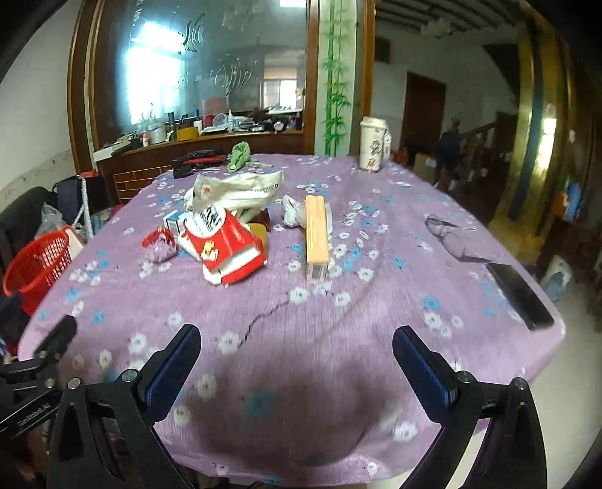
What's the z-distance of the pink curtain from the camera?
I'd need a view that shows the pink curtain, and this one doesn't.

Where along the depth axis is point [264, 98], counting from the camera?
Depth: 92.8 centimeters.

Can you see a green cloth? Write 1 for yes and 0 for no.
1

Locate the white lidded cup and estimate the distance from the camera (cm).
[373, 145], 64.8 centimeters

